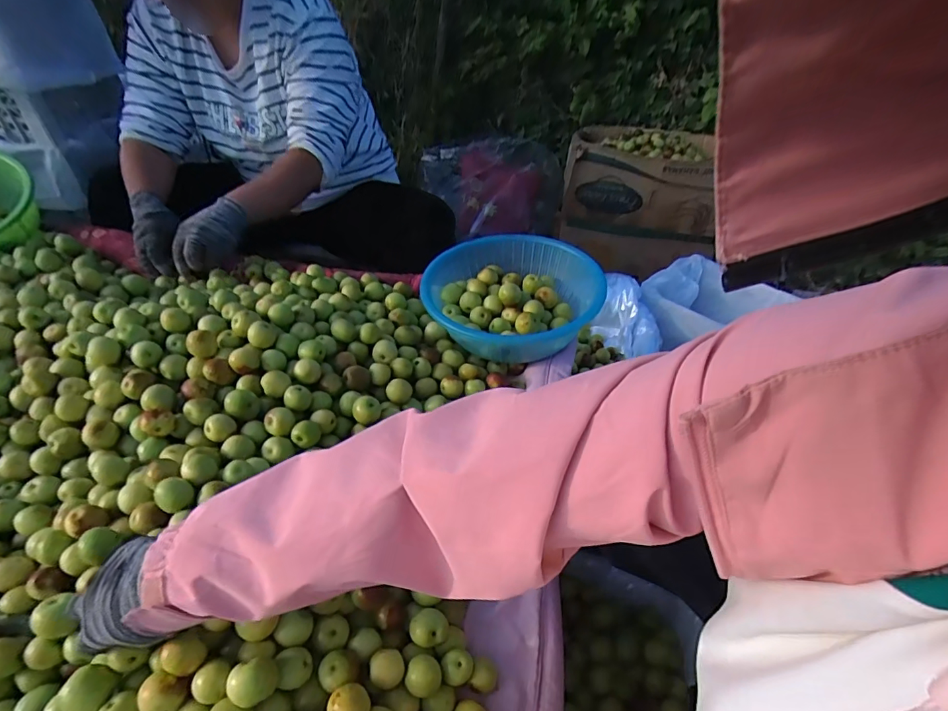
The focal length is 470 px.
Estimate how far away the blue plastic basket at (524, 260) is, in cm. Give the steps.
Opposite edges: (419, 296), (606, 296)
Real size ≈ 29.5 cm
Size in the image = 606 − 419 = 187 px
Depth = focal length × real size ÷ size in the image = 470 × 29.5 ÷ 187 = 74.1 cm
